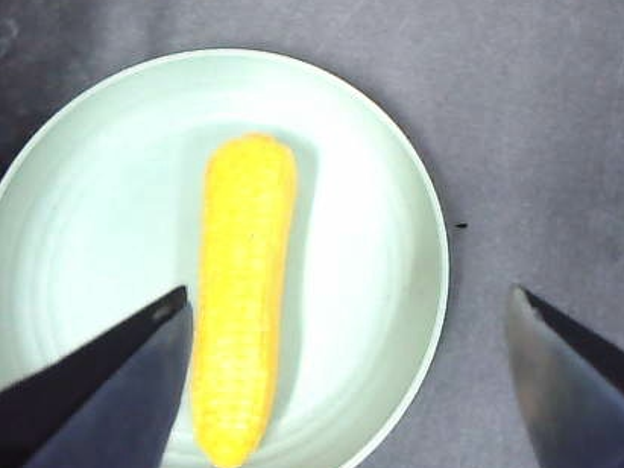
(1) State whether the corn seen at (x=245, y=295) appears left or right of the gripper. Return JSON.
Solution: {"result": "left"}
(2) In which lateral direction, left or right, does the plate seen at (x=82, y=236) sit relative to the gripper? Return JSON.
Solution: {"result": "left"}
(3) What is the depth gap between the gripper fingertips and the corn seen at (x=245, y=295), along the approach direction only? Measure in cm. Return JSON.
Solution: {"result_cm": 12.0}
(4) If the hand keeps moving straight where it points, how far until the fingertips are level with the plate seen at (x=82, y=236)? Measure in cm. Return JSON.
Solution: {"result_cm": 16.7}
